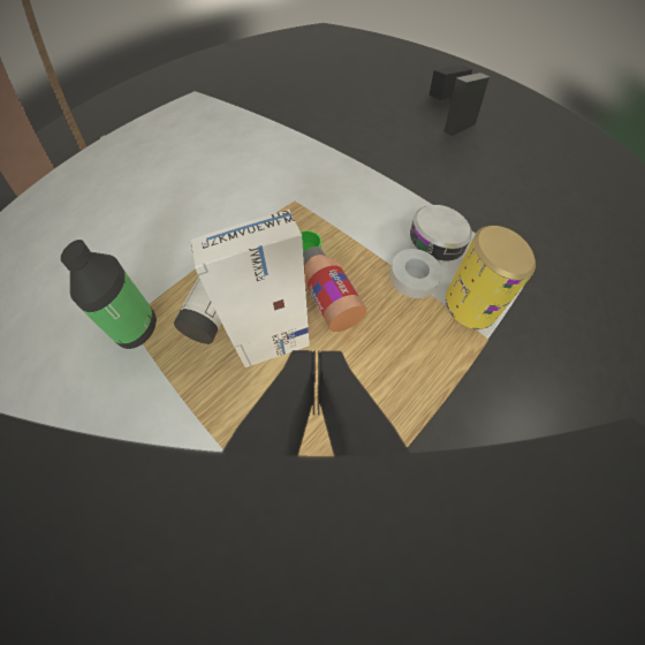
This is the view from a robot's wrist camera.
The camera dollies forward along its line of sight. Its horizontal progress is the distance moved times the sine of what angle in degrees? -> 30
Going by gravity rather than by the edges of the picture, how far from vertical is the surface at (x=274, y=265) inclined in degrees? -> 0
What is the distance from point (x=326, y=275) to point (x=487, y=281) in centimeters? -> 17.1
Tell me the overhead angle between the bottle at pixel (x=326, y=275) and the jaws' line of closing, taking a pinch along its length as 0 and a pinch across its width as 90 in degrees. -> 66
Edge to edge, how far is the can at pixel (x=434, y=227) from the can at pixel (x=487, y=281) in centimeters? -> 3.4
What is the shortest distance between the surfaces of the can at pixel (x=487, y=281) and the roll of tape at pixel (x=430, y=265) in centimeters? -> 1.3
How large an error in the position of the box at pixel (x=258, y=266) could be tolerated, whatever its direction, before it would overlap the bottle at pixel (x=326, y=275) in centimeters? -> 2.3
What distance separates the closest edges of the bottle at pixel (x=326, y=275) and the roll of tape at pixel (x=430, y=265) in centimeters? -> 5.8
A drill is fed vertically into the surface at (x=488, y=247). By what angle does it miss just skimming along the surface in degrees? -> 90
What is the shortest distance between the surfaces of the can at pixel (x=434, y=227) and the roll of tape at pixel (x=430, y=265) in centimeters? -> 0.9
